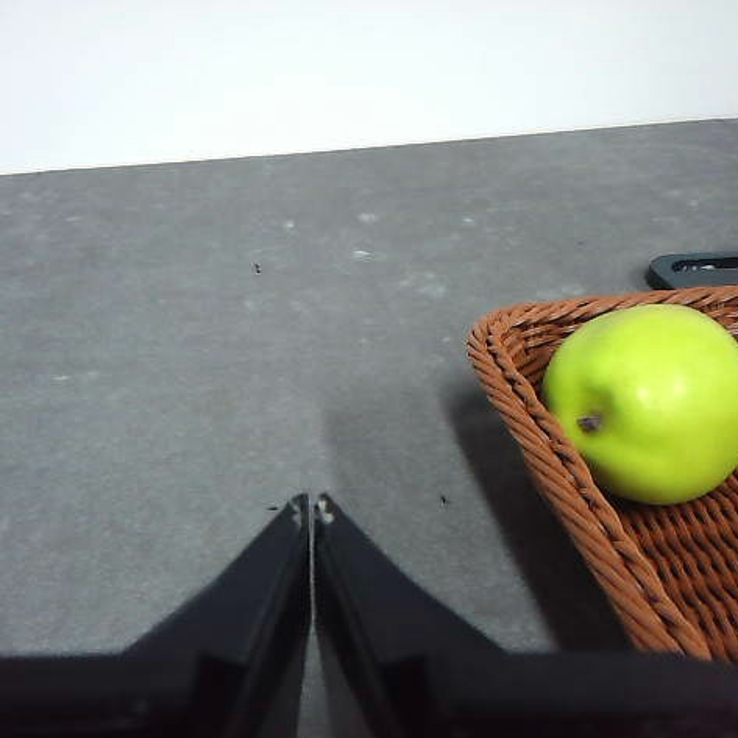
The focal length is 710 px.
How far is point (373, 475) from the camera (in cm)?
31.4
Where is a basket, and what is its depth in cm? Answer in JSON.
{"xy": [696, 576], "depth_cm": 24.4}
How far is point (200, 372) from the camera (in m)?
0.390
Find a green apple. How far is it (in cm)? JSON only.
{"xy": [651, 389], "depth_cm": 23.6}
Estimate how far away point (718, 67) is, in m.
0.715
